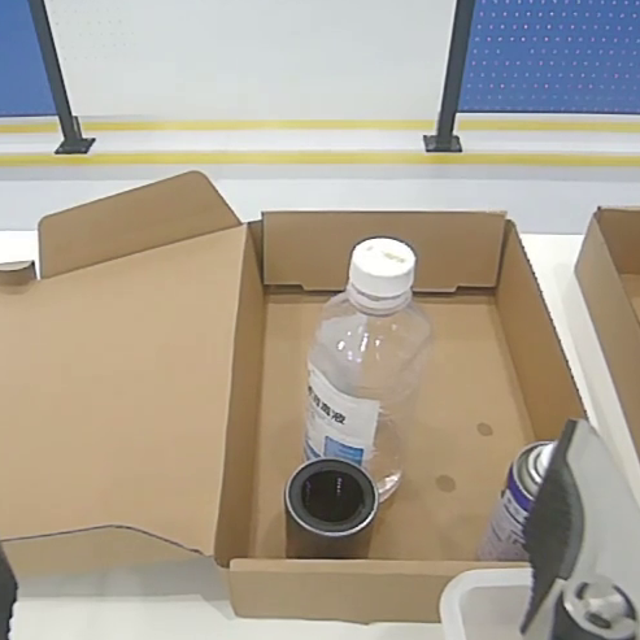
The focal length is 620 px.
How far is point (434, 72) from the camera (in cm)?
220.8
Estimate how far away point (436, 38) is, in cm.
212.6
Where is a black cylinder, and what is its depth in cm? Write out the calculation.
Pixel: (329, 508)
Edge pixels: (332, 458), (332, 558)
Size in pixels = 558 - 458 = 100 px
Actual size ≈ 5.5 cm
Depth = focal length · actual size / size in pixels = 620 · 5.5 / 100 = 34.1 cm
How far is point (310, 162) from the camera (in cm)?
229.6
